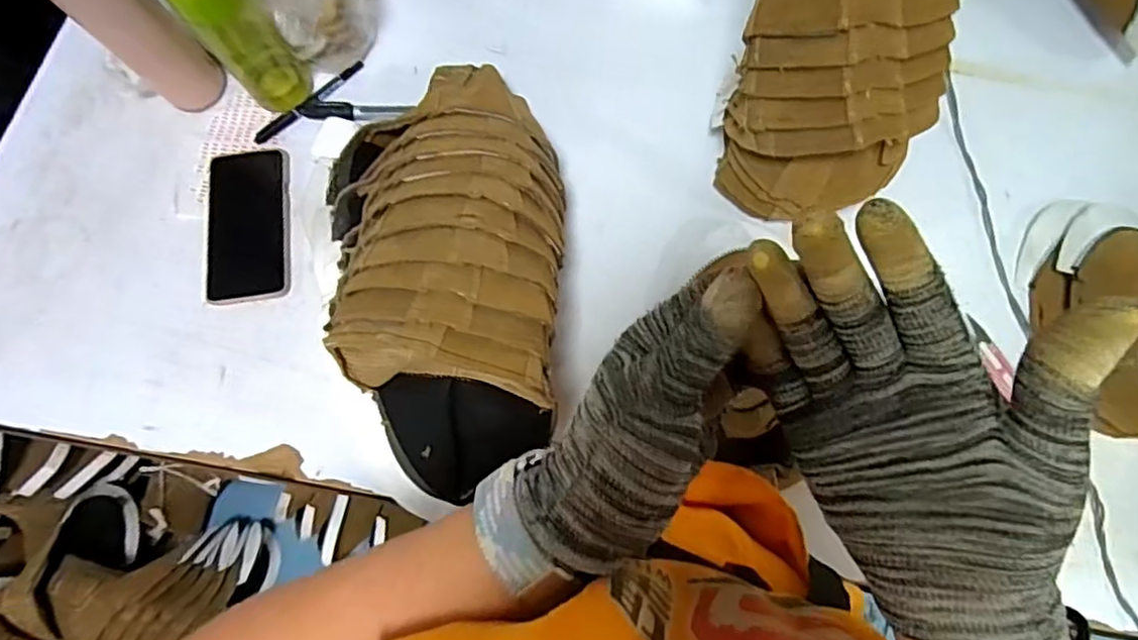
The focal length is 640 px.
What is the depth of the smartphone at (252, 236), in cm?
66.8
